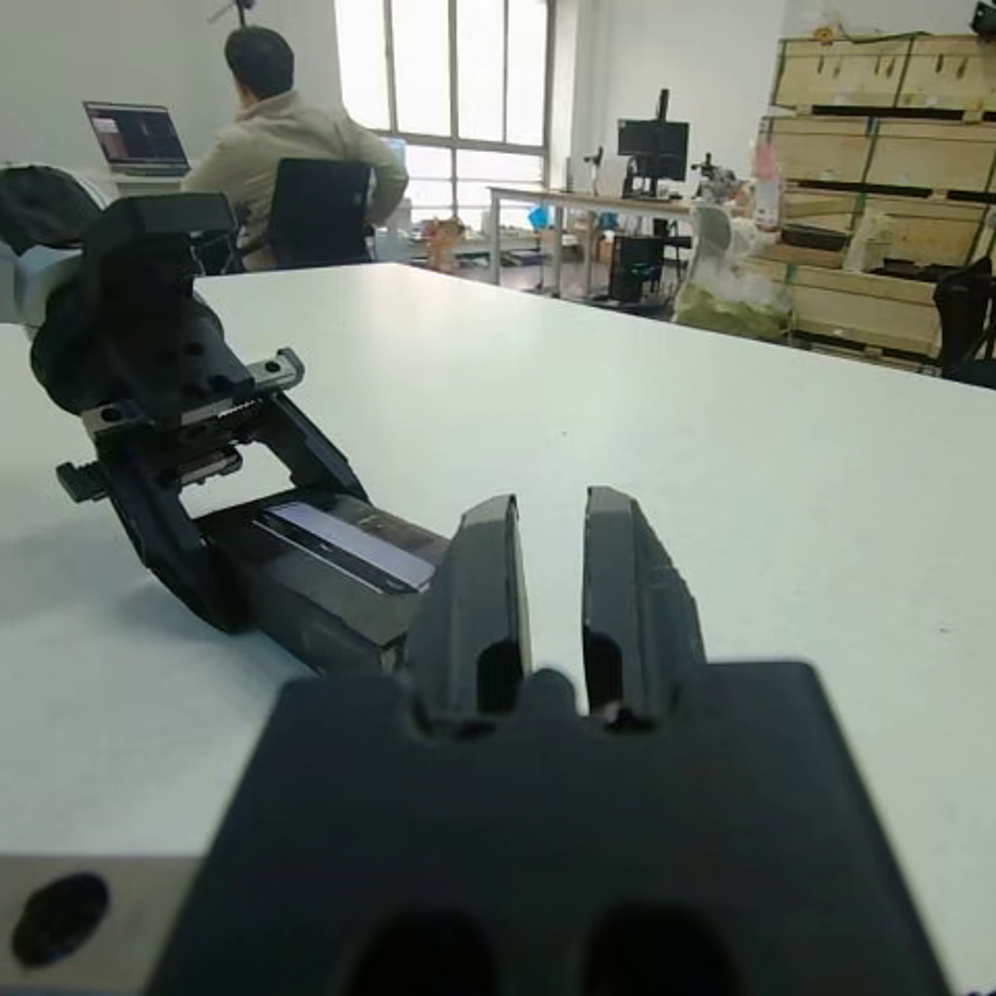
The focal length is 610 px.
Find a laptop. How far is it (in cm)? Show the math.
Location: (137, 135)
Edges: (135, 104), (135, 175)
Span in pixels = 175 - 104 = 71 px
Real span ~ 26.1 cm
Distance = focal length * real span / span in pixels = 610 * 26.1 / 71 = 224.2 cm
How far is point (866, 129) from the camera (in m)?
2.489
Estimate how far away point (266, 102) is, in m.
1.742
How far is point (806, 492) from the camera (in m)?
0.343
